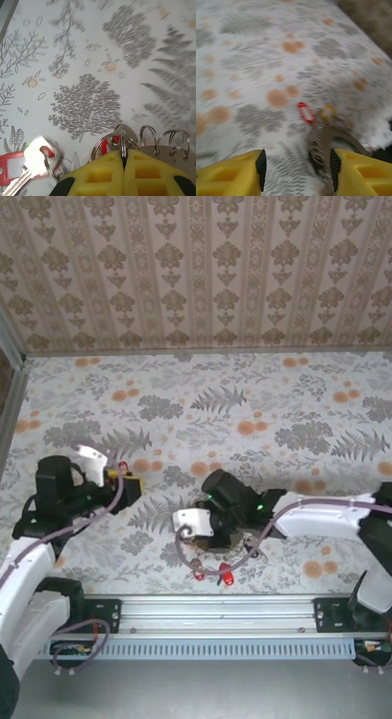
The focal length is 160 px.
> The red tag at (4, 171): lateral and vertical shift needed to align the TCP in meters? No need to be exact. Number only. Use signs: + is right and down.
(-0.09, +0.03)
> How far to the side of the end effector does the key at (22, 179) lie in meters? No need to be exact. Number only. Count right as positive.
-0.08
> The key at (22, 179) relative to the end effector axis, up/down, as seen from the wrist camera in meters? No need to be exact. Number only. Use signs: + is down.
+0.03
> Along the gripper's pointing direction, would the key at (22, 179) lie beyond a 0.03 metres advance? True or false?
False
